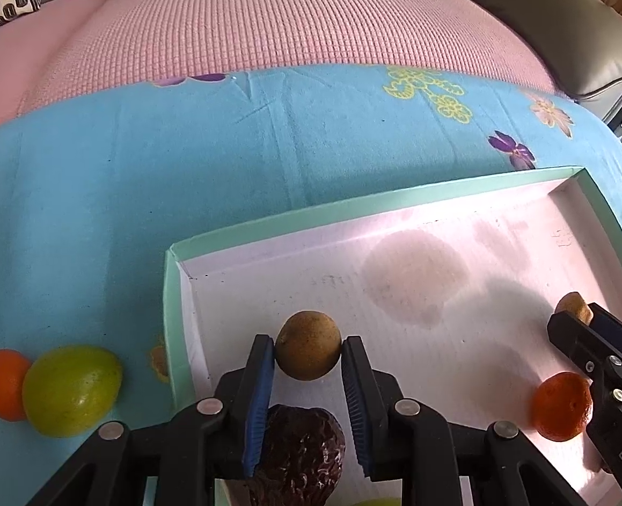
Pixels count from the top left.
depth of the point at 288,431 - 96mm
est. distance the box at 173,309 to the round tan fruit at 308,345 - 52mm
true distance the point at 288,431 to the point at 565,308 - 154mm
deeper of the point at 565,308 and the round tan fruit at 308,345 - the point at 565,308
